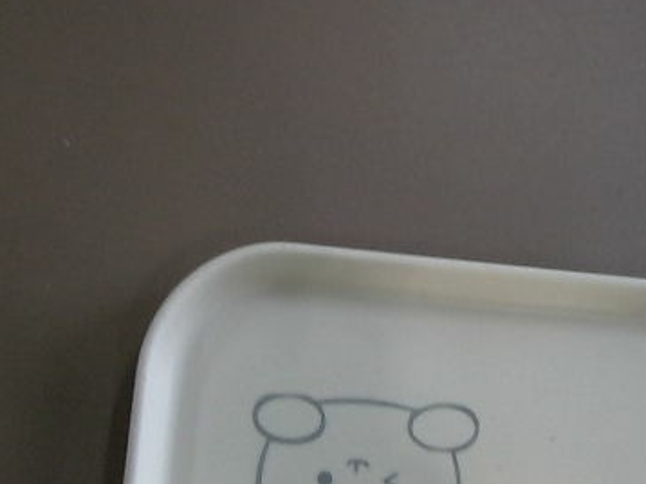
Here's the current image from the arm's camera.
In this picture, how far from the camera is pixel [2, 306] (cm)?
It's roughly 21.6 cm from the lens.
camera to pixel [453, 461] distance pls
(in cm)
Around 22.2 cm.
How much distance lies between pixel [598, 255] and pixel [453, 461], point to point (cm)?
~7.5 cm
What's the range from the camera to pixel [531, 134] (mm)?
I'd estimate 251 mm.
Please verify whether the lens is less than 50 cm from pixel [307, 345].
yes
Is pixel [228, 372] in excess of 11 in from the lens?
no
